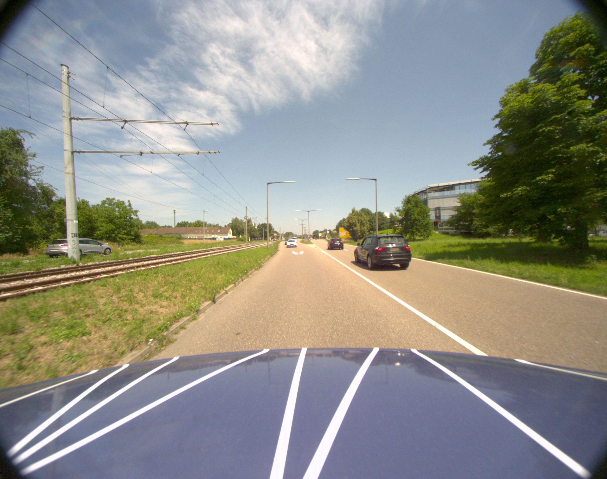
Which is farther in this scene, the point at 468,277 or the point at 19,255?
the point at 19,255

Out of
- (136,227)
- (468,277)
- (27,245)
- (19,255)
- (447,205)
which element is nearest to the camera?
(468,277)

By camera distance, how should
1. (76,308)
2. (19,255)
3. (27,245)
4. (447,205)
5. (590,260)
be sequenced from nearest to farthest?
(76,308) < (590,260) < (19,255) < (27,245) < (447,205)

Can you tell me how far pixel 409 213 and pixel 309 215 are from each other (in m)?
24.3

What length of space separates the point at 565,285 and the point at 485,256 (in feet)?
26.7

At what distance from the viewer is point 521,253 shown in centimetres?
1210

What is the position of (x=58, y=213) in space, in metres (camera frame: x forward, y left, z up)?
(16.77, 19.33, 2.21)

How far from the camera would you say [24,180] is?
14.7 m

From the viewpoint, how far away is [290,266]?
43.8ft

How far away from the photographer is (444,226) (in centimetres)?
6026

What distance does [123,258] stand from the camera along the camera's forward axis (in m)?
13.9

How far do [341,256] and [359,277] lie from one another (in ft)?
30.9

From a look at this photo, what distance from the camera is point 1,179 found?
13.7 m

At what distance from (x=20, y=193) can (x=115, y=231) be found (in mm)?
22607

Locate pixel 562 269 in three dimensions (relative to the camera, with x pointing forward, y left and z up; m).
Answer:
(8.52, -10.30, -1.09)

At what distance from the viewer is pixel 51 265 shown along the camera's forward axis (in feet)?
33.1

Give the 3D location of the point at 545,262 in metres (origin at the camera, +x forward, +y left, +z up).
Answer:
(9.75, -11.01, -0.95)

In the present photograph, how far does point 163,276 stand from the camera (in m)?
6.36

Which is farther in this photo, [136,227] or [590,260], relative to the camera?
[136,227]

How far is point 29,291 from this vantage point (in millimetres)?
5624

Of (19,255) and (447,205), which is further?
(447,205)

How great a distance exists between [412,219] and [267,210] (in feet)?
95.6

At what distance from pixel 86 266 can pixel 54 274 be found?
2287mm
